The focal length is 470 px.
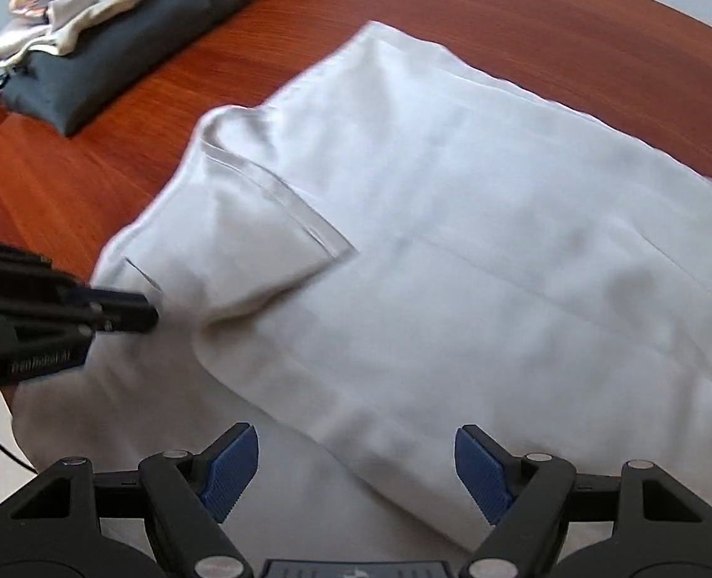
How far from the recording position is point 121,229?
0.32 meters

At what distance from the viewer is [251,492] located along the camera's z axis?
0.667 ft

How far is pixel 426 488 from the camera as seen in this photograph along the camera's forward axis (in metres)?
0.19

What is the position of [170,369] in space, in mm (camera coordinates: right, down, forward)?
(-104, 44, 244)

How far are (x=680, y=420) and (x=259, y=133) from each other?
12.52 inches

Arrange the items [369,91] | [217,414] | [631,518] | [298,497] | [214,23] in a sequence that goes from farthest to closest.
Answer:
[214,23] > [369,91] > [217,414] > [298,497] > [631,518]

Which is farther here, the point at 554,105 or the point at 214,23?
the point at 214,23

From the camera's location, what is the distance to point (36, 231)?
34.3 centimetres

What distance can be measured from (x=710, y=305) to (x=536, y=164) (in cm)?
13.5

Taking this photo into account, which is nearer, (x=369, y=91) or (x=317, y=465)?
(x=317, y=465)

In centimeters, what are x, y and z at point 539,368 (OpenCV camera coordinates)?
(8.8, 3.7, 20.8)

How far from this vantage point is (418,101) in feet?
1.02

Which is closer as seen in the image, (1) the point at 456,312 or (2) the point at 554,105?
(1) the point at 456,312

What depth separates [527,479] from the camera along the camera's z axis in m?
0.09

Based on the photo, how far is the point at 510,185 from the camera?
10.32 inches

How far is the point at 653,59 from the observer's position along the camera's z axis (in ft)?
1.01

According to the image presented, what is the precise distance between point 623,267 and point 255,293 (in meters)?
0.20

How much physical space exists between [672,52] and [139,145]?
1.601ft

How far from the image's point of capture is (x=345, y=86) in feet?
1.10

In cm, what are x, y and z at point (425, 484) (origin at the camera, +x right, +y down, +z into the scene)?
(3.0, 8.6, 19.0)

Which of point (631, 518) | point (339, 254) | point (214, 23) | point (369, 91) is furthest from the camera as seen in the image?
point (214, 23)

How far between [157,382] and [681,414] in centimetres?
27.9

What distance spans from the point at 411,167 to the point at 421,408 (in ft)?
0.49
